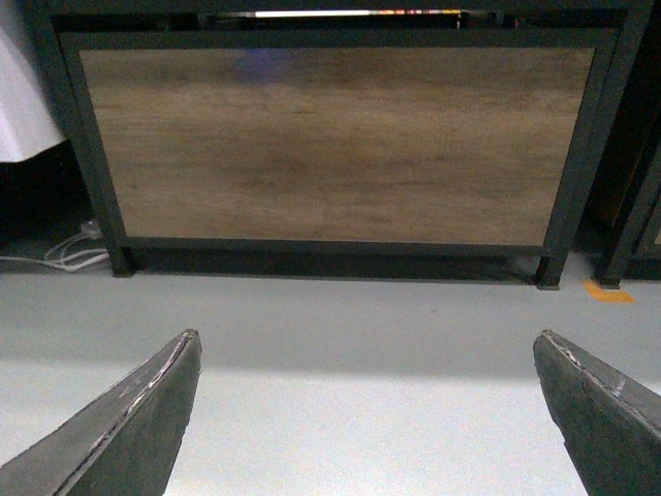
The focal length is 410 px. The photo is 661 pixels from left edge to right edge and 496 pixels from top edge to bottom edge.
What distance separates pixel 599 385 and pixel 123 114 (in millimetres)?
942

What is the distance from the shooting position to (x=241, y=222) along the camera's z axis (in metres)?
0.946

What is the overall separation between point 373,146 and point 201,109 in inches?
13.79

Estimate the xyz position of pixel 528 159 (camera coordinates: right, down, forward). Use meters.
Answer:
(0.403, -0.190, 0.833)

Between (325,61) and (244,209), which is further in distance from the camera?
(244,209)

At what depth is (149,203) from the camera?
36.82 inches

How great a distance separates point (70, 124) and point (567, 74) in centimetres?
98.9

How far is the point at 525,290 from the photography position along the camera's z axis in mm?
985

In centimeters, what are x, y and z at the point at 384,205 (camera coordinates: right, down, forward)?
(11.9, -10.4, 90.2)

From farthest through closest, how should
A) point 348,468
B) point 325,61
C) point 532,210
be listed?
point 532,210
point 325,61
point 348,468

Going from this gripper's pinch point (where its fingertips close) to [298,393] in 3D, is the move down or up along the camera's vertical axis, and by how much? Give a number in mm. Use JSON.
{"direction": "down", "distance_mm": 228}

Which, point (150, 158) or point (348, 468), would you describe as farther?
point (150, 158)

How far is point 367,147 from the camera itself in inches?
32.95

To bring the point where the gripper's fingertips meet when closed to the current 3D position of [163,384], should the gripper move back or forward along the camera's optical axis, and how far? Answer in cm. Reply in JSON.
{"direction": "back", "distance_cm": 2.0}

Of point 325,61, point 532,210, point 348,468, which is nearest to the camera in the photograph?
point 348,468

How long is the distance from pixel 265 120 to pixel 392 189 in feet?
0.981

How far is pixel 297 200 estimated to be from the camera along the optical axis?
0.908m

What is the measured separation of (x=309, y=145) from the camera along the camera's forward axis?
0.841 m

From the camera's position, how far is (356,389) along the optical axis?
29.05 inches

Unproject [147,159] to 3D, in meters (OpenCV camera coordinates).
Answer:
(-0.394, -0.200, 0.879)

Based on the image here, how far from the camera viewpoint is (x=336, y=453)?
0.630 m

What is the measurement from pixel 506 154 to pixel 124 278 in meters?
0.952

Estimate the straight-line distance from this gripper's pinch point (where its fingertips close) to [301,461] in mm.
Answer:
596

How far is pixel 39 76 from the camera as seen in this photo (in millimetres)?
813

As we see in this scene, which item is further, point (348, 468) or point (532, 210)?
point (532, 210)

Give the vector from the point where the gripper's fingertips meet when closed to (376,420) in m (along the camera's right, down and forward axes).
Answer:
(0.068, 0.255, 0.580)

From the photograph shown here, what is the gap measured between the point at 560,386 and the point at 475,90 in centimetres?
79.2
